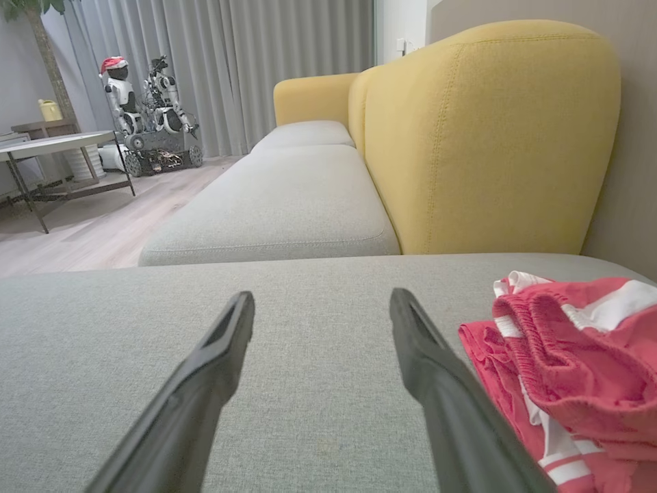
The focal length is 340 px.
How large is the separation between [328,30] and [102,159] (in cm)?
255.6

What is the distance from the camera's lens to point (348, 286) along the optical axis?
0.41 metres

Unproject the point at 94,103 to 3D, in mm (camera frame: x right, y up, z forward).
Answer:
(-2512, 1539, 3587)

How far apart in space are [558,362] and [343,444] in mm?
156

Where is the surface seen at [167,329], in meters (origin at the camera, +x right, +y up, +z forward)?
(-0.173, -0.089, 0.349)

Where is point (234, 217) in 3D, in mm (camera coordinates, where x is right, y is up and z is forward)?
(-210, 64, 749)

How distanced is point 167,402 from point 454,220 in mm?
585

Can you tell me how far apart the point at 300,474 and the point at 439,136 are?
50.9 cm

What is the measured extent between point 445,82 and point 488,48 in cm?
6.9

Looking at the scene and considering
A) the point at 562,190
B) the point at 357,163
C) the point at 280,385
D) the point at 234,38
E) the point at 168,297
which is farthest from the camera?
the point at 234,38

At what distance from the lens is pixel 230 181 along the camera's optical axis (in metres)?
1.04

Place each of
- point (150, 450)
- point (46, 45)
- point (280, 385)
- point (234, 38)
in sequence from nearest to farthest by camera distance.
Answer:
point (150, 450) < point (280, 385) < point (46, 45) < point (234, 38)

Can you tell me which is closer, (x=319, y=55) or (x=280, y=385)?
(x=280, y=385)

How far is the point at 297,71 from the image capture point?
3.50 metres

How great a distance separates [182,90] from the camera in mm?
3544

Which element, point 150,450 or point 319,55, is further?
point 319,55

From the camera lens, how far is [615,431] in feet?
0.60

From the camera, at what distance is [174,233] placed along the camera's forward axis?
0.71 meters

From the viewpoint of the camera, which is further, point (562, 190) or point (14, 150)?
point (14, 150)

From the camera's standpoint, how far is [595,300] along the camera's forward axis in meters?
0.26

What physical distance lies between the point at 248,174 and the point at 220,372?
3.545 feet

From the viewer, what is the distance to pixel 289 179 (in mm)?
983

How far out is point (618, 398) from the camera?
20.6cm
